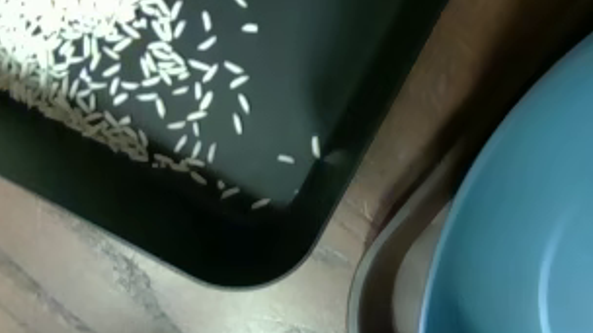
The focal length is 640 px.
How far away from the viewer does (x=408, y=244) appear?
0.203 meters

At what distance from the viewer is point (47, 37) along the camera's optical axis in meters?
0.204

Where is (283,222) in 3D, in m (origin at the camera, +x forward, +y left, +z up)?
(0.203, 0.004, -0.018)

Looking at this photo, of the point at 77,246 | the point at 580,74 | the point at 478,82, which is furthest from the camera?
the point at 77,246

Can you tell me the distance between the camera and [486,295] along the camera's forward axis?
0.616ft

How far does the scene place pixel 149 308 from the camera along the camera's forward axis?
221mm

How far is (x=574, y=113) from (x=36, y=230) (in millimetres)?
178

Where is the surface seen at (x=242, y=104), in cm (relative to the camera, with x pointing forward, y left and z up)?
(20.1, 1.7, 2.0)

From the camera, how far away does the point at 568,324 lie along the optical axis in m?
0.204

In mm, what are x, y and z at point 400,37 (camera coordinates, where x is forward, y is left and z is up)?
(190, -31, 38)

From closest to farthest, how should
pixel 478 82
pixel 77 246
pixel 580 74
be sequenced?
pixel 580 74 → pixel 478 82 → pixel 77 246

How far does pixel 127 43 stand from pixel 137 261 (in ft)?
0.243

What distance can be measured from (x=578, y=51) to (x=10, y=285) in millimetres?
198

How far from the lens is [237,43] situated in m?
0.198

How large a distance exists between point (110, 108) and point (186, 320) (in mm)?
77

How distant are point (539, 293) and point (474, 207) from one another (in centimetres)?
6.4

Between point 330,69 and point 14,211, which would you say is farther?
point 14,211

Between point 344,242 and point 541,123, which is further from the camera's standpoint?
point 344,242

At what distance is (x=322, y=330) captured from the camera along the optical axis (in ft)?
0.703

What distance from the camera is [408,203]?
0.193 metres

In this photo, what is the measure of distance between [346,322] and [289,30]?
0.098 metres

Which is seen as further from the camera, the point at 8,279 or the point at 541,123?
the point at 8,279

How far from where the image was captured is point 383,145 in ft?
0.654
